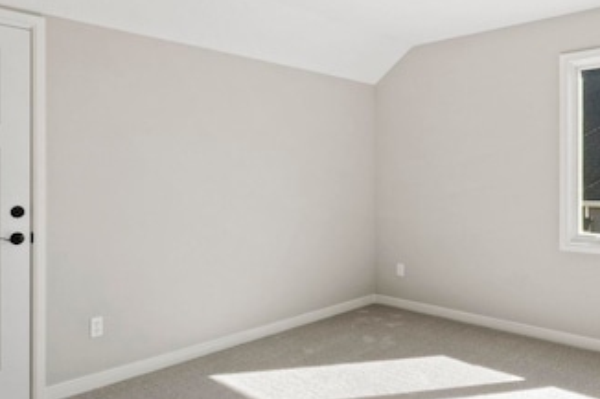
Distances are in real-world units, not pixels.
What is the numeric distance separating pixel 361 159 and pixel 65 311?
2973 mm

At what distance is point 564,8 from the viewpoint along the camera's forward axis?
3773 mm

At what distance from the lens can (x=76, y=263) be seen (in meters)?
3.37

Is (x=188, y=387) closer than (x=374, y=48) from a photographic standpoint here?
Yes

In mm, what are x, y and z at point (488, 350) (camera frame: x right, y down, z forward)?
(1417, 1121, 3961)

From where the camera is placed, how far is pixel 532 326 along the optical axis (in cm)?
424

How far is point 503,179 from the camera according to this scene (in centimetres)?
436

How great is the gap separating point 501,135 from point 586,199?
829 mm

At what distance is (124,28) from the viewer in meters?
3.46

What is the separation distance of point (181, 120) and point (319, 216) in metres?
1.62

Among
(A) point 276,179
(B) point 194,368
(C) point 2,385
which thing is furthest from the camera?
(A) point 276,179

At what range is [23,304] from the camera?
3.19 m

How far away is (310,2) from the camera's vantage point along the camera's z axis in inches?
151

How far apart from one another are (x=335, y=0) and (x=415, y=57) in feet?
4.71

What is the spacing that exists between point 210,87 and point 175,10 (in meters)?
0.65

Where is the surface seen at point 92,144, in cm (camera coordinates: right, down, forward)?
(-127, -35, 340)

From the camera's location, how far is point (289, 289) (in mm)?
4646

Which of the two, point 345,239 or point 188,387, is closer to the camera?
point 188,387

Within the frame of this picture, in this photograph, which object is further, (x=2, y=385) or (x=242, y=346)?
(x=242, y=346)

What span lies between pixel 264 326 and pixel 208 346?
55 cm

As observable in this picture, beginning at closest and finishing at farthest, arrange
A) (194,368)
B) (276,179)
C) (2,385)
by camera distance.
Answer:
(2,385), (194,368), (276,179)

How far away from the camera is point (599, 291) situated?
3.84 meters

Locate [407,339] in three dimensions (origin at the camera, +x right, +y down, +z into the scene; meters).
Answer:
(0.87, 1.11, 4.27)
